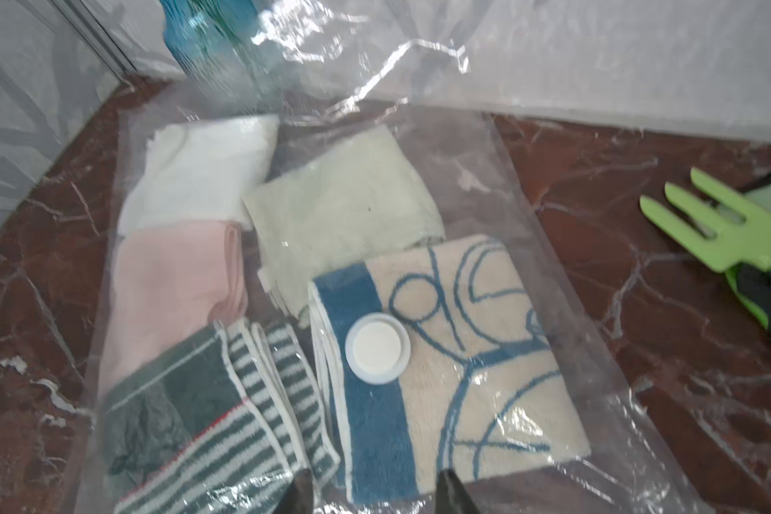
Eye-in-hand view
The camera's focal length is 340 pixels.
fingertips → the round white valve cap	19.4 centimeters
